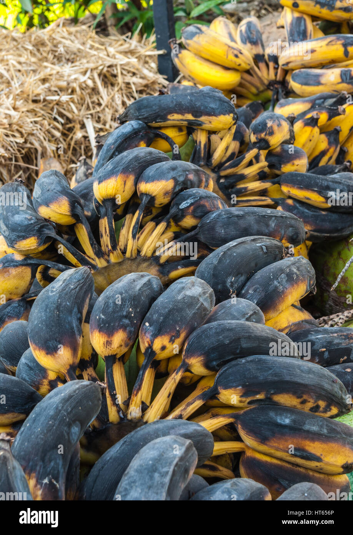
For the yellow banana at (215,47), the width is 4.7 cm.
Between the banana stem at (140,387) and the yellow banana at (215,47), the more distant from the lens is the yellow banana.
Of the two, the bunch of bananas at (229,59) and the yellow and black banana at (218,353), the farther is the bunch of bananas.
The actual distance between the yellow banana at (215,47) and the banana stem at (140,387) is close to 73.5 cm.
